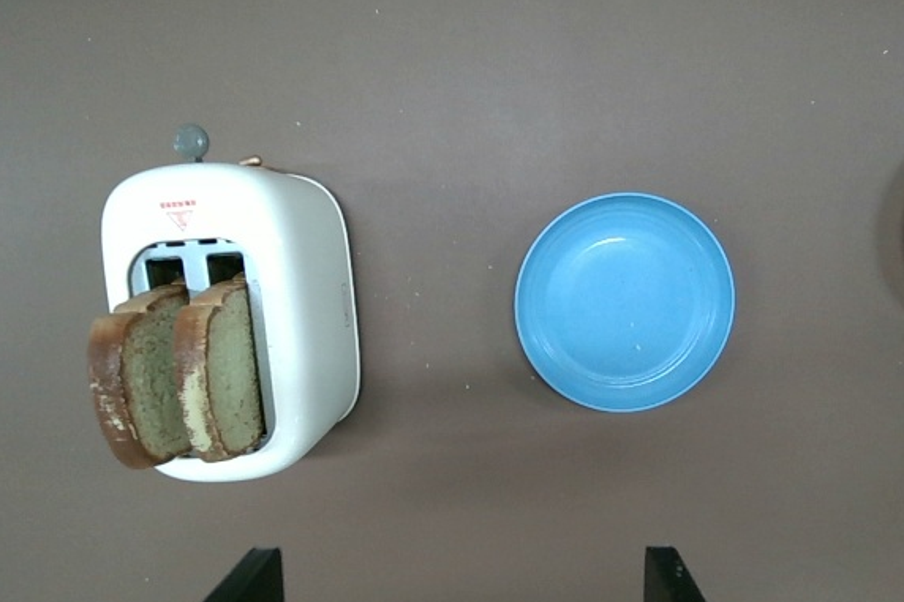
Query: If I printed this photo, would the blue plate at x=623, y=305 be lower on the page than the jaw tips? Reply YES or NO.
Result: NO
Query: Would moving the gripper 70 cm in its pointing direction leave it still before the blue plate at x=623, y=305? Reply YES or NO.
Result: NO
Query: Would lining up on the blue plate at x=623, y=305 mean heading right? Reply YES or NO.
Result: YES
